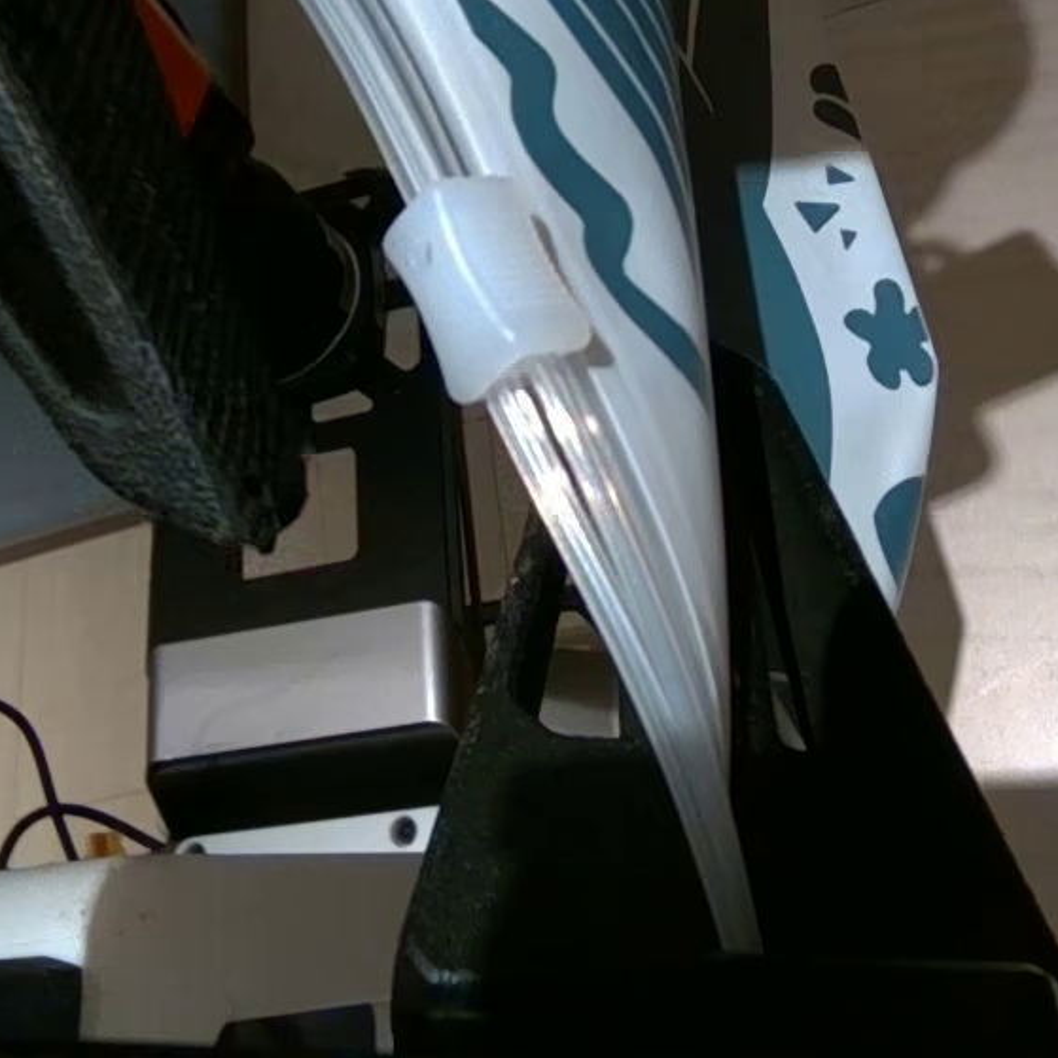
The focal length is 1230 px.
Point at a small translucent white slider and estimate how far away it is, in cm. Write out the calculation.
Location: (483, 284)
Opposite edges: (433, 183), (526, 369)
Size in the image = sqrt((526 - 433)^2 + (369 - 183)^2) = 208 px
True size ≈ 1.2 cm
Depth = focal length * true size / size in the image = 1230 * 1.2 / 208 = 7.1 cm
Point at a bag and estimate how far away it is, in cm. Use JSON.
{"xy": [597, 163], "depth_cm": 7.7}
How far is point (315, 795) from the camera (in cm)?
51.5
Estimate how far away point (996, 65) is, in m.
0.36
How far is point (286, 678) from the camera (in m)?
0.53
